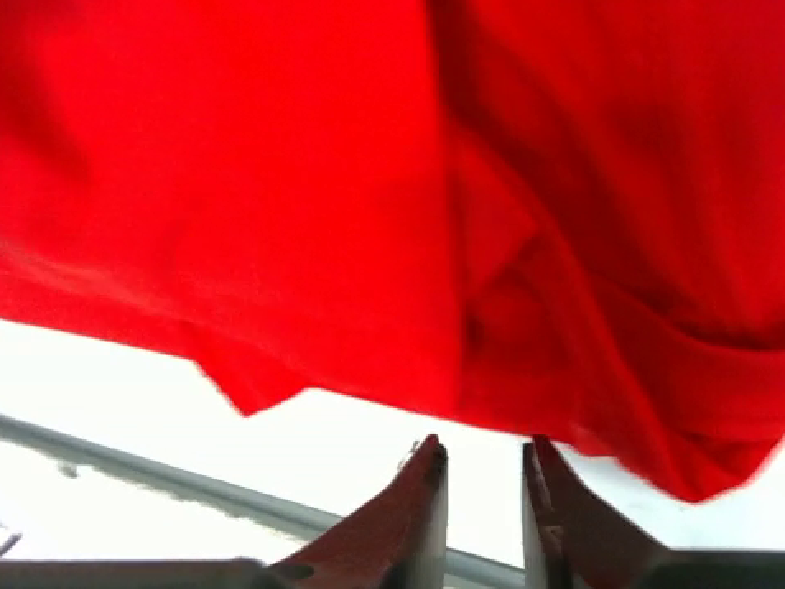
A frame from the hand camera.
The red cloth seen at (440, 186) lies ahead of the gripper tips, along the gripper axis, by 3.6 centimetres.
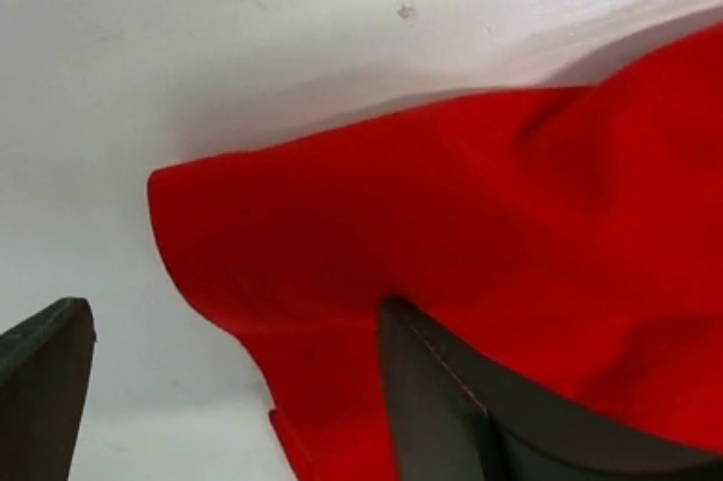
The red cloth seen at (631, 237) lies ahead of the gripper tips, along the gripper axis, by 0.5 centimetres.
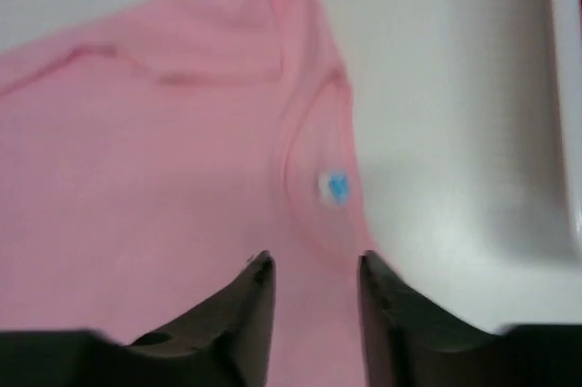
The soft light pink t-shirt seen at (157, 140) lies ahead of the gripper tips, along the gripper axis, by 19.6 centimetres.
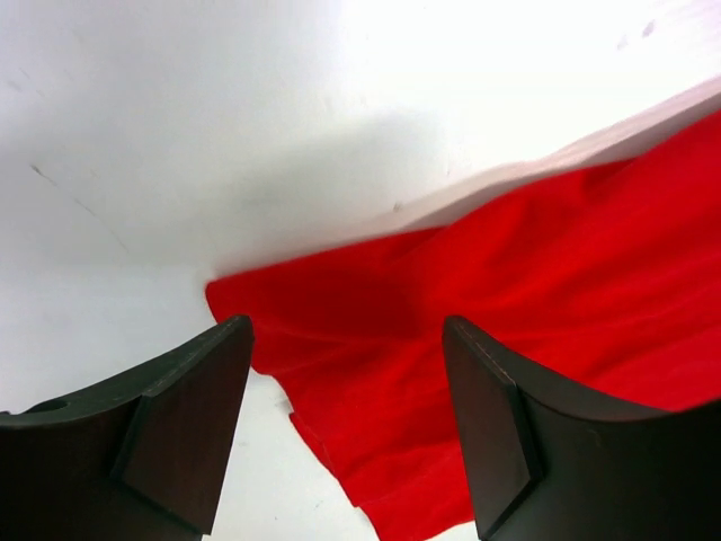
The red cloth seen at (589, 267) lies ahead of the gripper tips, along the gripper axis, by 2.9 centimetres.
